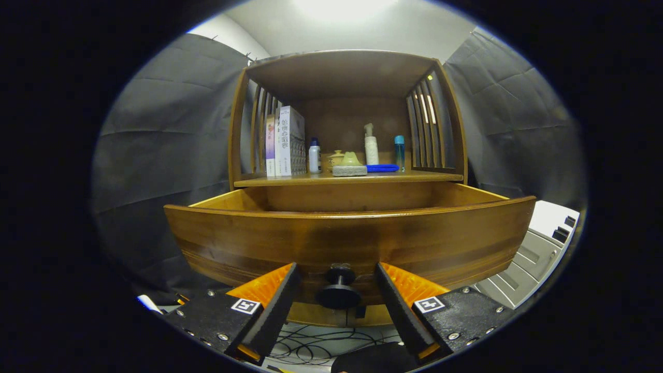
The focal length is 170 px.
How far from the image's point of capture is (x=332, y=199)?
0.452m

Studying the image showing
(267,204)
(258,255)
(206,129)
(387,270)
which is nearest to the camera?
(387,270)

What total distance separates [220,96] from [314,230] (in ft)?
4.262

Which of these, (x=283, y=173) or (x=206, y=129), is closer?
(x=283, y=173)

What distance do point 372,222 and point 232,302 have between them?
0.124 metres

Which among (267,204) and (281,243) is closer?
(281,243)

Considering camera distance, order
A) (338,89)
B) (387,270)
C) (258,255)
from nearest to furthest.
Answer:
1. (387,270)
2. (258,255)
3. (338,89)

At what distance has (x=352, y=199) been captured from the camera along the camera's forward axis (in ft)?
1.471

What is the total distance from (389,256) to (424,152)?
0.486m

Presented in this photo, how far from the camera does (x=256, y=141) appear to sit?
1.493ft

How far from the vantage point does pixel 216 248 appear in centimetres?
15.8

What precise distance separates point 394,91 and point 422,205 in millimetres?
504

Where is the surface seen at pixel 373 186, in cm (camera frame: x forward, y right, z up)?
(43.7, 9.6, 1.9)

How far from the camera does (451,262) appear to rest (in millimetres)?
144

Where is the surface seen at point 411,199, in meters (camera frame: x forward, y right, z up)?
(0.434, 0.202, -0.020)

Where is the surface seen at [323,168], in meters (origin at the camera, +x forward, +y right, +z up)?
(0.641, -0.052, 0.108)

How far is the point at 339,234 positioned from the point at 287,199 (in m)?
0.351

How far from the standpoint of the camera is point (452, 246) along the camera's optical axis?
140mm

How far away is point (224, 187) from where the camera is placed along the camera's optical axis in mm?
851

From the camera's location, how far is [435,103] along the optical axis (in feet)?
1.174

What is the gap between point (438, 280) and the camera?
149 millimetres

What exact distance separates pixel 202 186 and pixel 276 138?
63.3 cm
